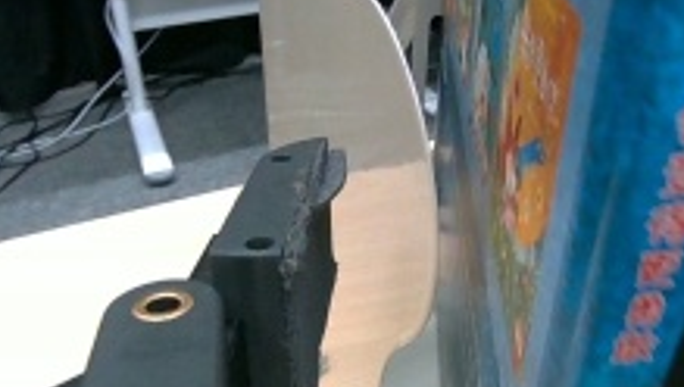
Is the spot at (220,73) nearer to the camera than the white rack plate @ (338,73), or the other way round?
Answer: the white rack plate @ (338,73)
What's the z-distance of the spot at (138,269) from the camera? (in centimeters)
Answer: around 34.0 centimeters
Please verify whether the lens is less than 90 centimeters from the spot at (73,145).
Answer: no
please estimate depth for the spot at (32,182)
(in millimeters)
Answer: around 1681 millimeters
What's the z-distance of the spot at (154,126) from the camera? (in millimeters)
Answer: around 1791 millimeters
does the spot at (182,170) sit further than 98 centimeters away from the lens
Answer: yes
